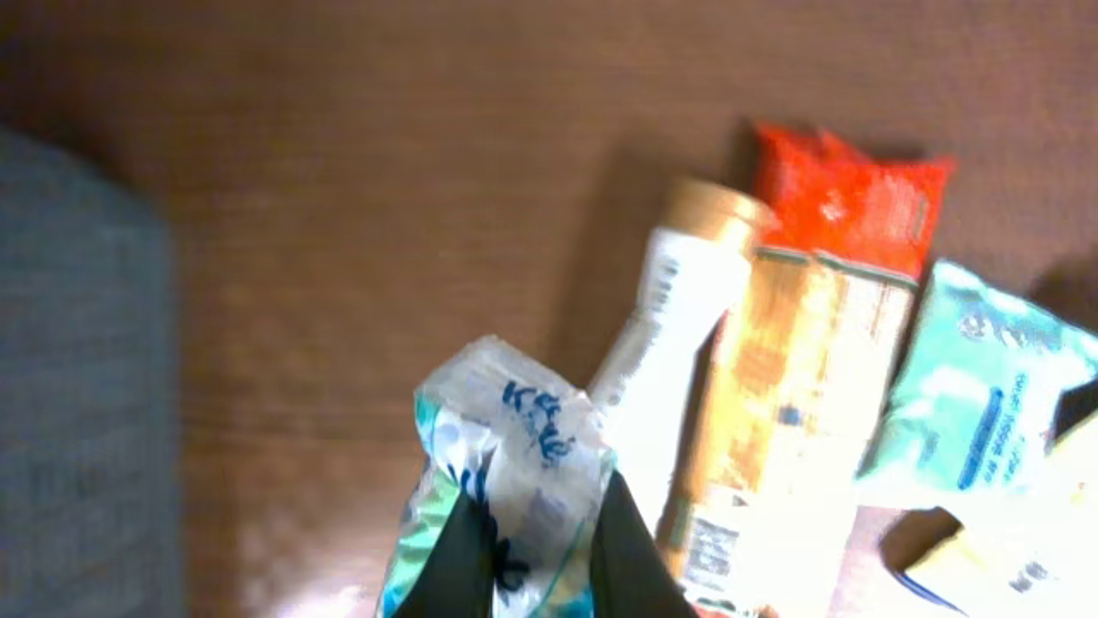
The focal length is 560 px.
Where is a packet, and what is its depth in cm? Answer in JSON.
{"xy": [807, 345], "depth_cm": 27.0}
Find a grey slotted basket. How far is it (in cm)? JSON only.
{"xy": [90, 423], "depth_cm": 27.6}
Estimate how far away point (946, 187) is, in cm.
29.4
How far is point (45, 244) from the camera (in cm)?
24.7
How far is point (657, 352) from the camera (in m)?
0.276
